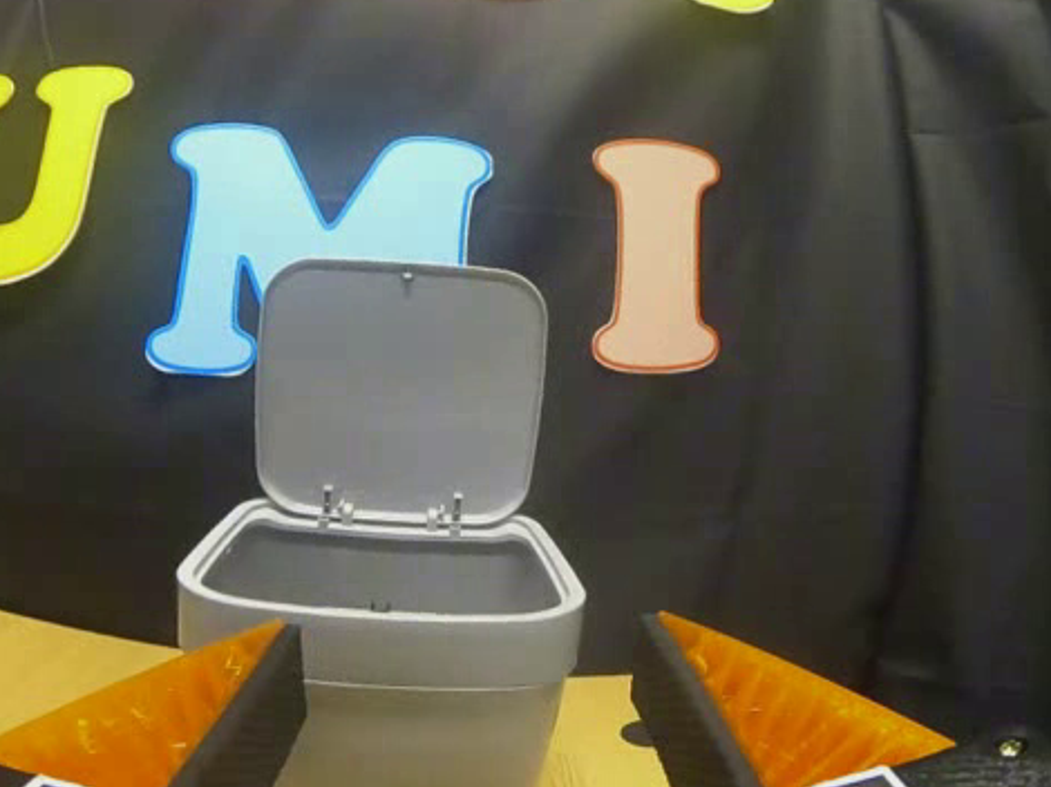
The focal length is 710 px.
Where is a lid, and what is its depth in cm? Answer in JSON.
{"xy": [405, 343], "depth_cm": 46.4}
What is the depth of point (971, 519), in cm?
67.2
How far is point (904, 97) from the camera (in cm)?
82.0
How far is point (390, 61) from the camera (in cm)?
74.7
